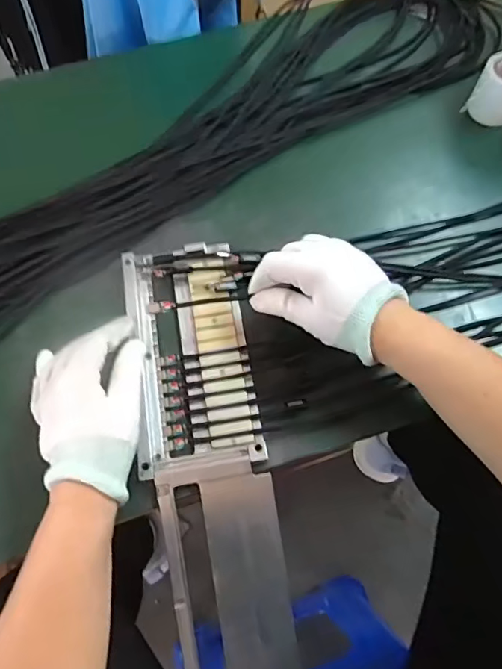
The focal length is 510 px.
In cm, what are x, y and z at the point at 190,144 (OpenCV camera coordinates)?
(-6.1, -19.4, 51.0)

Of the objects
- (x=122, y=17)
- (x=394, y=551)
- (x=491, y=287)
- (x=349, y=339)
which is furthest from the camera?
(x=394, y=551)

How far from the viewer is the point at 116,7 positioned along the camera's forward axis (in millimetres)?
600

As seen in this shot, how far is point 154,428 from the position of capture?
0.402 m

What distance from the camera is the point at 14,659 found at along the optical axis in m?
0.294

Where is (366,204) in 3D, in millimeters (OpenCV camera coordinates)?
(118, -134, 522)

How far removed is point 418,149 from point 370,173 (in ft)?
0.200

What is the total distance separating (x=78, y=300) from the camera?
1.493ft

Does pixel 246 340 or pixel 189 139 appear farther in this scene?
pixel 189 139

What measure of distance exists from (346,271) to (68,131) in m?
0.432

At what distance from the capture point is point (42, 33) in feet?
2.999

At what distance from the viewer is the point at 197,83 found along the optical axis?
62.4 centimetres

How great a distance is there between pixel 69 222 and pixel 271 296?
8.68 inches

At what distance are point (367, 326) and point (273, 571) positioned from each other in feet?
0.662

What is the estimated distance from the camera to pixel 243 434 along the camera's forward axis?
1.328 feet

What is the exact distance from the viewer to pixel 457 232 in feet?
1.611

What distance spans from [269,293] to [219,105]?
24.8 cm

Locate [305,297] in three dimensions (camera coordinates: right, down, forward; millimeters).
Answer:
(41, -29, 387)

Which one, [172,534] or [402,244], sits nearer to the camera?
[172,534]

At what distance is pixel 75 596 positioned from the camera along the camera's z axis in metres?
0.309

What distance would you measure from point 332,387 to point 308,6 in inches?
19.18

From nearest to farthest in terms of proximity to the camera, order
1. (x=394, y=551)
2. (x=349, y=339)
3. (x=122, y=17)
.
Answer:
(x=349, y=339) → (x=122, y=17) → (x=394, y=551)

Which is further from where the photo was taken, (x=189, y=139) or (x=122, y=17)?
(x=122, y=17)
